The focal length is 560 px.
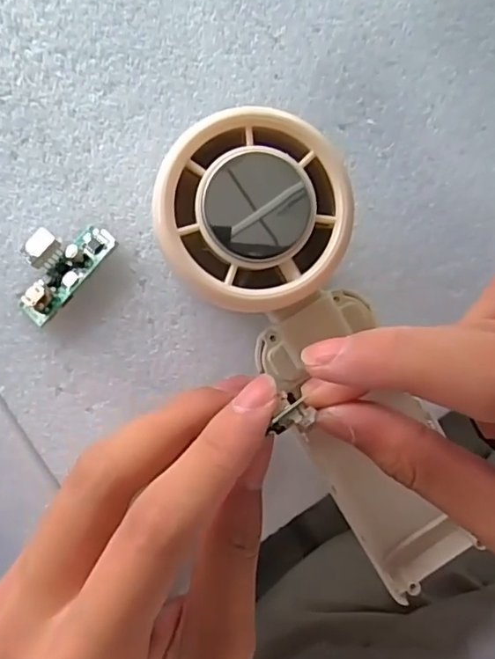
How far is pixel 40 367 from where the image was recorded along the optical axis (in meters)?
0.199

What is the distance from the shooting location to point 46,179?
19.9 cm

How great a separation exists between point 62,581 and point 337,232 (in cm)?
11.6

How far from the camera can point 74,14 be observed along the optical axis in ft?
0.648

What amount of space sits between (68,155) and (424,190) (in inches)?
5.18

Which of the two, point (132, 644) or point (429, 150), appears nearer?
point (132, 644)

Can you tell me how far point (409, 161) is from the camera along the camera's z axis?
20.9 centimetres

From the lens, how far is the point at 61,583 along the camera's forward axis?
14.3cm

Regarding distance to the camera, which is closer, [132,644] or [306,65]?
[132,644]

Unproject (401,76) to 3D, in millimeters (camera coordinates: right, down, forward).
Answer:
(58, -95, 208)

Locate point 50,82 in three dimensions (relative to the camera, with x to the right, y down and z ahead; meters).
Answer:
(-0.070, -0.088, 0.199)

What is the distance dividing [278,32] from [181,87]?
0.136 feet

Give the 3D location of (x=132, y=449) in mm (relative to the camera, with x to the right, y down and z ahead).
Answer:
(-31, 32, 153)

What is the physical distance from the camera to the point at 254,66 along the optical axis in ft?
0.664

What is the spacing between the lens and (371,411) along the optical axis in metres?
0.158

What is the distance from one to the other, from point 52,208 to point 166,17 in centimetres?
8.1

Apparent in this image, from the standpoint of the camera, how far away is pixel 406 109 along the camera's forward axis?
8.20 inches

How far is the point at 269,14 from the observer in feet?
0.665

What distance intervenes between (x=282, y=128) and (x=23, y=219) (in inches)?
3.98

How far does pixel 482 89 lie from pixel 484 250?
0.062 m
